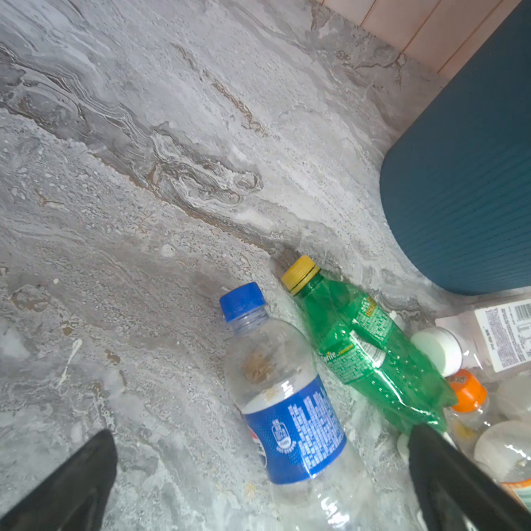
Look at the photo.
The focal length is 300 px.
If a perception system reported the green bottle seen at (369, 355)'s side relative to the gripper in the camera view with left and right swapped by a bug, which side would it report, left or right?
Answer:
left
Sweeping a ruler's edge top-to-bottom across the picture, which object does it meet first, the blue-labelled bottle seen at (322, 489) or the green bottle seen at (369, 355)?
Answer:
the green bottle
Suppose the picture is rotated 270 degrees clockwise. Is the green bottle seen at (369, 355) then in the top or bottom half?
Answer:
top
